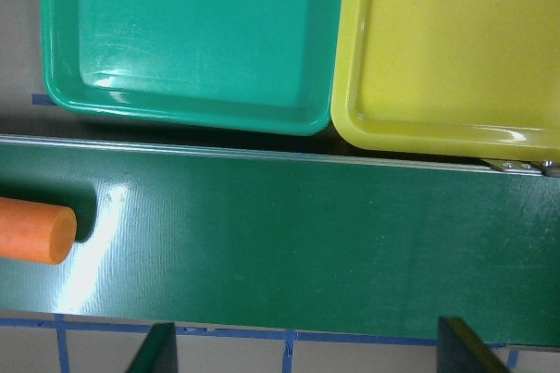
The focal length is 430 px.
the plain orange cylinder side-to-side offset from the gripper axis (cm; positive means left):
19.8
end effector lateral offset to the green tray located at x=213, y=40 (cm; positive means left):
6.4
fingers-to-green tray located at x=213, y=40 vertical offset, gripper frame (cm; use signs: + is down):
-15.0
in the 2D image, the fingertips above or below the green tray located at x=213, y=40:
below
